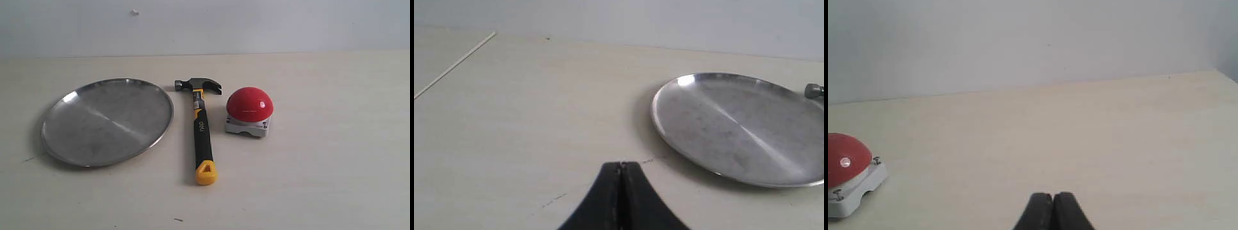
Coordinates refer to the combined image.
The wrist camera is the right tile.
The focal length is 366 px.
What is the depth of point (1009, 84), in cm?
71.5
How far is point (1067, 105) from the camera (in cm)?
63.7
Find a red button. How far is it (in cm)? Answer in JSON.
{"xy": [837, 161], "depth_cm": 39.5}
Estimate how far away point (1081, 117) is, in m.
0.593
